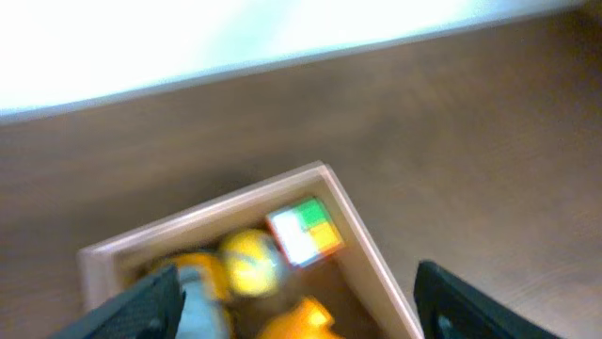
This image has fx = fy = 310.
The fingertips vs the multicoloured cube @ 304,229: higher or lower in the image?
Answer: lower
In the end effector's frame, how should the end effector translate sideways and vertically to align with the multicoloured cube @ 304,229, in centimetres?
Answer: 0.3 centimetres right and 10.3 centimetres down
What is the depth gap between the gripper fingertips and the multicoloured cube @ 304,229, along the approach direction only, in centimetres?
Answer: 16.2 centimetres
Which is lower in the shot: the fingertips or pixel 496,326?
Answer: pixel 496,326
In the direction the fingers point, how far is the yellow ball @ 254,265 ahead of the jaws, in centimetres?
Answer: 12.7 centimetres
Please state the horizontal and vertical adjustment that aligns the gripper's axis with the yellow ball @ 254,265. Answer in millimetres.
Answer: 40 millimetres left and 114 millimetres down
